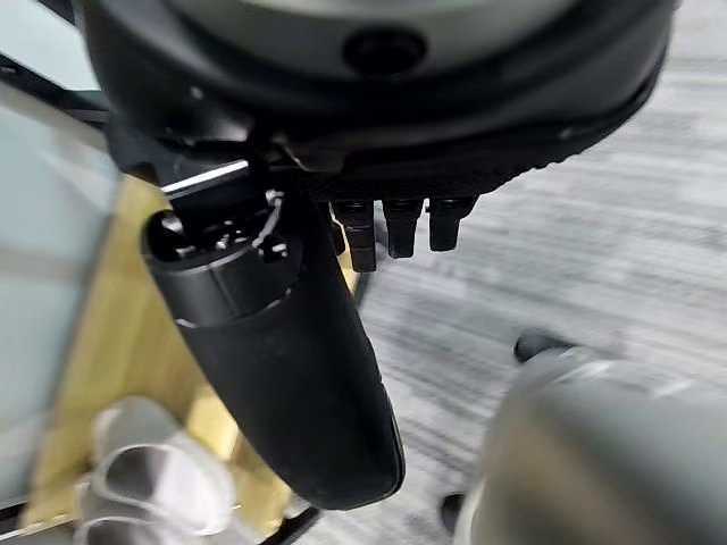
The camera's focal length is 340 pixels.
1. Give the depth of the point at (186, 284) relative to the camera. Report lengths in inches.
Its depth is about 2.3in.
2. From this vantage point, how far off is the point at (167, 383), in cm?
Depth: 45.1cm.
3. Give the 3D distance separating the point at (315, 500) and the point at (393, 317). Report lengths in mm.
Roughly 546mm in a straight line.
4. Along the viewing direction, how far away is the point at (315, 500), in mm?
95mm or so.
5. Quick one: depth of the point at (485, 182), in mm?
Its depth is about 69mm.
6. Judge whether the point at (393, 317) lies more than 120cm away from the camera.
no
